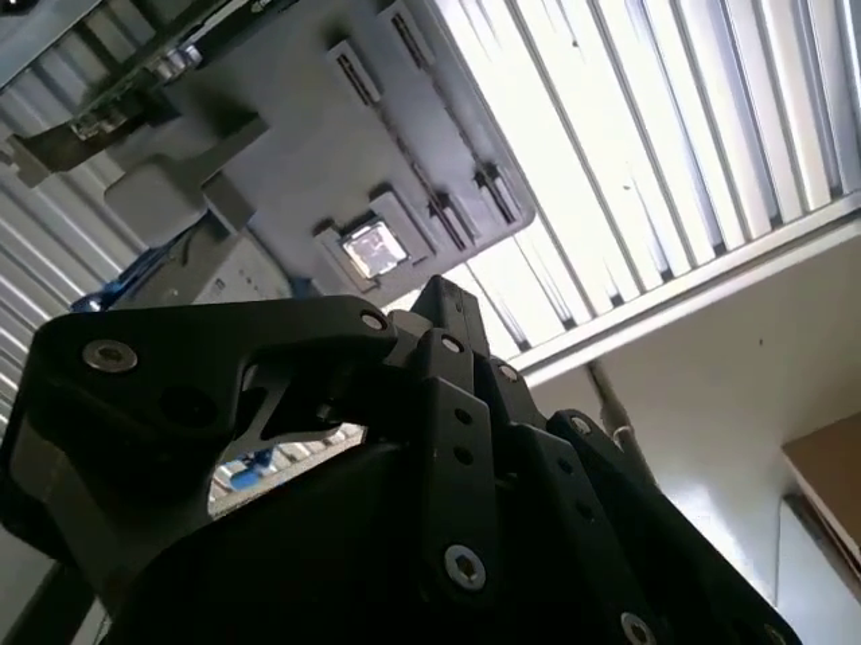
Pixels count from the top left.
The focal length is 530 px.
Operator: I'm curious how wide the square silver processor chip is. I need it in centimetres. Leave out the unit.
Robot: 3.4
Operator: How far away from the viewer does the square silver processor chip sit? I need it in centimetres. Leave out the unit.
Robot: 35.6
